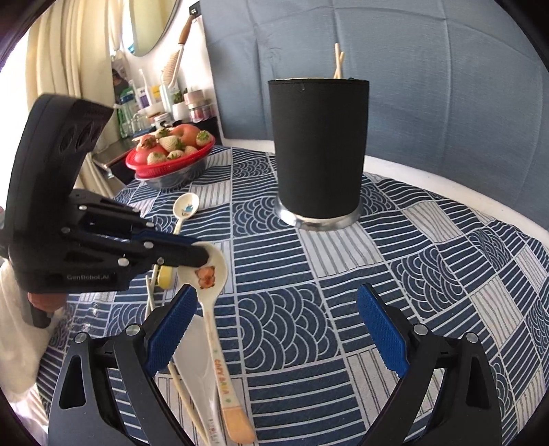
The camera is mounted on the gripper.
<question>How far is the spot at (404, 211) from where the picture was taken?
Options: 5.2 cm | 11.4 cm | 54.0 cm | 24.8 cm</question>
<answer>24.8 cm</answer>
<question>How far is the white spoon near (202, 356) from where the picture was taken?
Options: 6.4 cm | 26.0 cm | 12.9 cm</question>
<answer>12.9 cm</answer>
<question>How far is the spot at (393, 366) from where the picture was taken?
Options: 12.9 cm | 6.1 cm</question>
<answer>6.1 cm</answer>
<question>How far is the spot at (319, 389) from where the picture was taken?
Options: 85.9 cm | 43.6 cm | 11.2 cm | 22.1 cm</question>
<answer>11.2 cm</answer>
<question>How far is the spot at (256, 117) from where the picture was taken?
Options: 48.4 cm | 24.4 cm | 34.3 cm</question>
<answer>48.4 cm</answer>
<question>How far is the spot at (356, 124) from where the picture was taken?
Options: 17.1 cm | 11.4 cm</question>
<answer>17.1 cm</answer>
